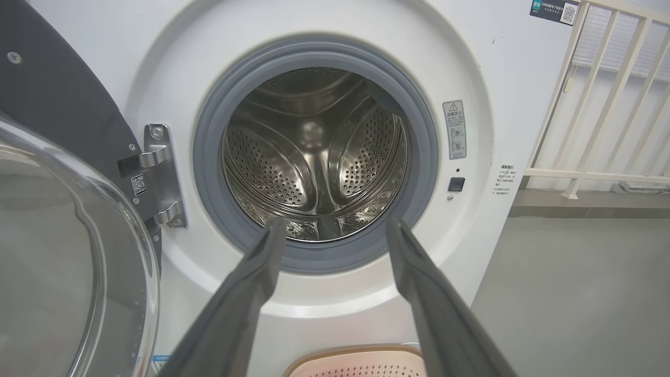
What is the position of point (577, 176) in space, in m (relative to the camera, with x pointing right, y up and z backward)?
(1.322, 0.132, -1.348)

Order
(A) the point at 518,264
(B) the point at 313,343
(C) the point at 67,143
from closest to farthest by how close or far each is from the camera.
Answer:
(C) the point at 67,143 < (B) the point at 313,343 < (A) the point at 518,264

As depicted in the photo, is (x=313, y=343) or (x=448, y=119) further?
(x=313, y=343)

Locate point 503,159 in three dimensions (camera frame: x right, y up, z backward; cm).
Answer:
(24.9, 6.1, -37.5)

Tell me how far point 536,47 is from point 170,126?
0.481m

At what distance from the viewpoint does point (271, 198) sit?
0.774 metres

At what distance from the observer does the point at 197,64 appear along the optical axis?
0.980 feet

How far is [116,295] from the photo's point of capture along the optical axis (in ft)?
0.823

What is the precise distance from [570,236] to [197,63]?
1686mm

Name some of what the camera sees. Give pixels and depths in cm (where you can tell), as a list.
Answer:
- drum (314, 152): 75.0 cm
- door (57, 235)

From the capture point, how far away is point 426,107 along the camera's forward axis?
0.348 m

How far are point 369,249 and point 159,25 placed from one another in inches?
16.12

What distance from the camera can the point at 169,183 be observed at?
0.347 meters

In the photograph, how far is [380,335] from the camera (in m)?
0.510

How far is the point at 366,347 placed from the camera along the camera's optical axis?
0.509m

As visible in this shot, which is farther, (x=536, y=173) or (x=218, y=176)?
(x=536, y=173)

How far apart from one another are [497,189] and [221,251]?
452mm

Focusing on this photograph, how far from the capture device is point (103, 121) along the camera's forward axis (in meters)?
0.239
